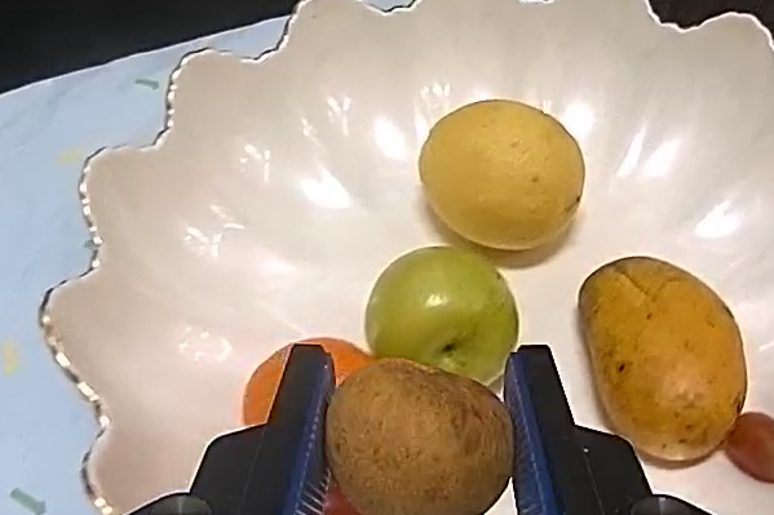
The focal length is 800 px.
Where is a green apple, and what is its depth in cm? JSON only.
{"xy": [442, 310], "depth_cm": 23.0}
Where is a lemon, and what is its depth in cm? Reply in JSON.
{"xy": [503, 174], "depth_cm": 26.7}
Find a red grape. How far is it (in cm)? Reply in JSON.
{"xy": [765, 448], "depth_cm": 21.0}
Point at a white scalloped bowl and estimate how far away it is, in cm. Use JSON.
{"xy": [688, 116], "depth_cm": 31.2}
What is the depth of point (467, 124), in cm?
27.7
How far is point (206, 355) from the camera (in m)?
0.254
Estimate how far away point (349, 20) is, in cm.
32.7
